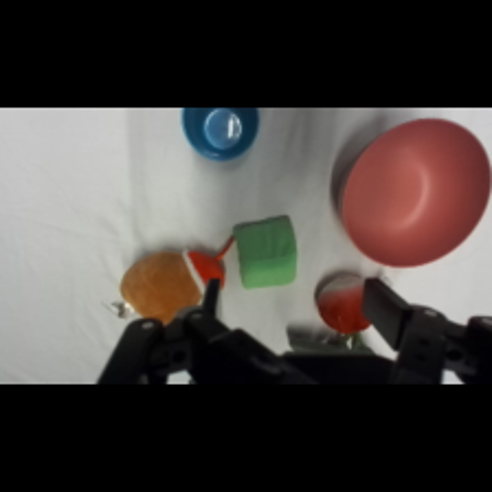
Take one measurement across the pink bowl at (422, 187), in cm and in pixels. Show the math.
True size ≈ 17.0 cm
Edge pixels: (370, 146), (463, 239)
Size in the image = sqrt((463 - 370)^2 + (239 - 146)^2) = 132 px
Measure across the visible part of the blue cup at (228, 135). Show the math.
True size ≈ 8.4 cm
Edge pixels: (187, 135), (255, 135)
Size in the image = 255 - 187 = 68 px
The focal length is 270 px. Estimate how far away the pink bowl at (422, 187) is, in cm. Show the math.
Depth = focal length * true size / size in the image = 270 * 17.0 / 132 = 34.8 cm
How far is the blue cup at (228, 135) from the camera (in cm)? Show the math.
Depth = focal length * true size / size in the image = 270 * 8.4 / 68 = 33.4 cm
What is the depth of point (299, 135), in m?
0.347
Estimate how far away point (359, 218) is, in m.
0.367
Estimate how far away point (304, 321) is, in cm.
43.0
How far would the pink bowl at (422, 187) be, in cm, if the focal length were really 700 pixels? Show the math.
Depth = focal length * true size / size in the image = 700 * 17.0 / 132 = 90.2 cm
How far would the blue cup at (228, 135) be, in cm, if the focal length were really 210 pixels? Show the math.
Depth = focal length * true size / size in the image = 210 * 8.4 / 68 = 25.9 cm
